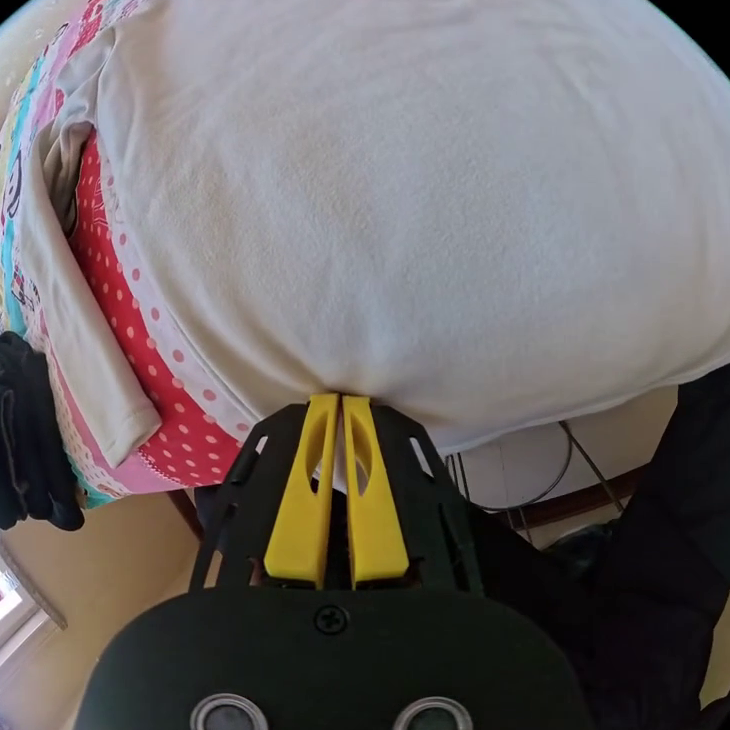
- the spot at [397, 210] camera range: 10 centimeters.
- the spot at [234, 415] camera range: 15 centimeters.
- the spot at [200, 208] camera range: 11 centimeters.
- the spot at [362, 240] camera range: 10 centimeters.
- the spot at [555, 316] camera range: 10 centimeters.
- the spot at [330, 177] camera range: 10 centimeters.
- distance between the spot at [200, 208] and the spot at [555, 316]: 16 centimeters.
